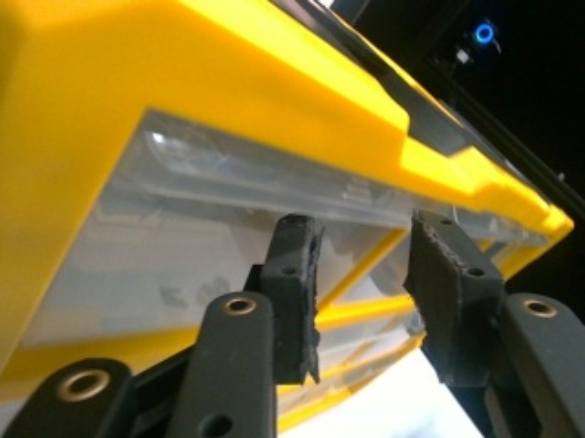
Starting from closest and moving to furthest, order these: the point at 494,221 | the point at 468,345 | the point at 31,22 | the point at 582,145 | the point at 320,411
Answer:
the point at 31,22, the point at 468,345, the point at 494,221, the point at 320,411, the point at 582,145

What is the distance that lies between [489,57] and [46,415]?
1648mm

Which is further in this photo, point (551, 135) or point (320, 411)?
point (551, 135)

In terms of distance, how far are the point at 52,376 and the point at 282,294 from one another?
3.8 centimetres

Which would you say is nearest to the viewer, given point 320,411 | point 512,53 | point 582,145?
point 320,411

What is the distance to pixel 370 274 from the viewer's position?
18.5 cm

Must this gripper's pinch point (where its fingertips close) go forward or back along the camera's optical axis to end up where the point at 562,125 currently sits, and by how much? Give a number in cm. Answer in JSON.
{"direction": "forward", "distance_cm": 109.3}

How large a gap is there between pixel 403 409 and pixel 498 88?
125.9 cm

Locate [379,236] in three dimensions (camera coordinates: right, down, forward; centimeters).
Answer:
(3.6, 0.7, 15.9)

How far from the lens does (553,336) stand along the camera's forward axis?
2.31 inches

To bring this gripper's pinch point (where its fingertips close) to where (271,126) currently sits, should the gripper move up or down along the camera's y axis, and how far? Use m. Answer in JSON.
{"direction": "up", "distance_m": 0.023}

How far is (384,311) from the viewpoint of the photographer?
228 millimetres

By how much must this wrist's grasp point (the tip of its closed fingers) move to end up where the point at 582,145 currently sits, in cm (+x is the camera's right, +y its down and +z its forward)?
(89.0, -24.1, 105.0)

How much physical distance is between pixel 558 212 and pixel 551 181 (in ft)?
3.538

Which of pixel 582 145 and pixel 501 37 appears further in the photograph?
pixel 501 37

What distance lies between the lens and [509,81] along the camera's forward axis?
1334mm

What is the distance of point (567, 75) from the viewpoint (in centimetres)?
120.6

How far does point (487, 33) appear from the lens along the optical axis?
1.386 metres

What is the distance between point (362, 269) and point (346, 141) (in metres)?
0.107

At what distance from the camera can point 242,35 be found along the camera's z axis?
0.167 ft

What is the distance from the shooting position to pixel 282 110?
6.3 centimetres

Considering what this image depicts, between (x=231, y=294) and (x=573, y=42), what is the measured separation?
1.566 m

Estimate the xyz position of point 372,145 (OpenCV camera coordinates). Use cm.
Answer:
(1.6, -1.5, 7.7)

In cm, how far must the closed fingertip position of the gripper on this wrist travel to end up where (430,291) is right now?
2.7

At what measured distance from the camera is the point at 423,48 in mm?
1439

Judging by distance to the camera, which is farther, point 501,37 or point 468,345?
point 501,37

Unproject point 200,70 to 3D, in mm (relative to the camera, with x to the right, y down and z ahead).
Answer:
(-12, -19, 52)
